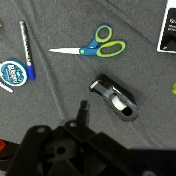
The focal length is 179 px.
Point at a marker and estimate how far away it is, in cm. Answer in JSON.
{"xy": [27, 51], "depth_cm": 48.0}
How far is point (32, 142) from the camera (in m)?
0.10
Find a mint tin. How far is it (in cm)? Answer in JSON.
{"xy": [13, 73], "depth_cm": 50.7}
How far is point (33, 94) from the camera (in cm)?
55.5
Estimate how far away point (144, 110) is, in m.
0.57
